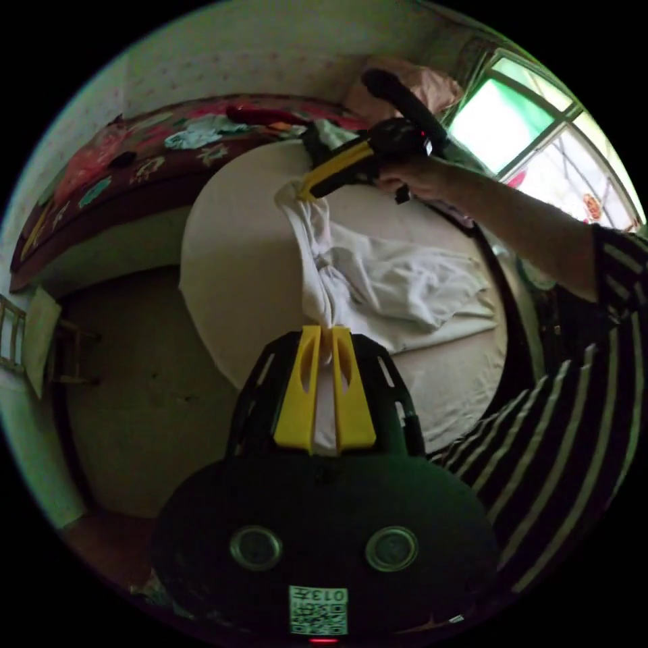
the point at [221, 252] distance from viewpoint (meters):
0.146
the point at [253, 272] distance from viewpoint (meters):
0.150
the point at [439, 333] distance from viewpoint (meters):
0.193
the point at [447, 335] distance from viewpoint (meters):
0.197
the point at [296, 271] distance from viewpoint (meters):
0.162
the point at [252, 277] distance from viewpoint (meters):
0.149
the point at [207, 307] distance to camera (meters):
0.131
